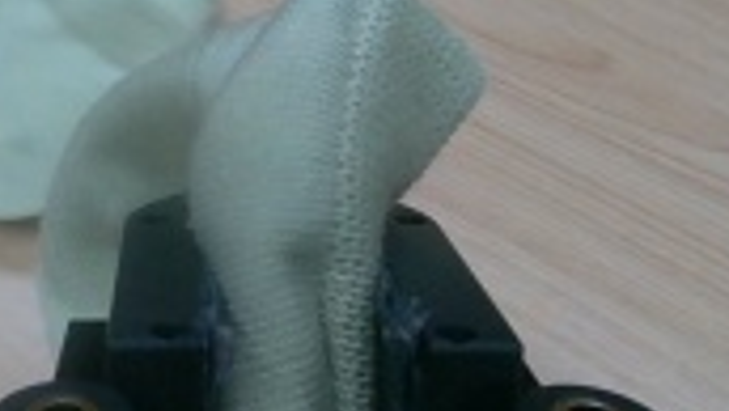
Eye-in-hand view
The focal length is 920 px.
1. What distance is the surface at 476,120 from the camera at?
around 0.248 metres
2. What distance is the surface at 646,294 from the camera at?
around 0.228 metres
3. What distance is the surface at 705,14 from the camera at?
around 0.284 metres
4. What distance is the surface at 290,205 from the camera at?
around 0.087 metres
5. What distance is the surface at 574,167 from the camera at?
around 0.245 metres
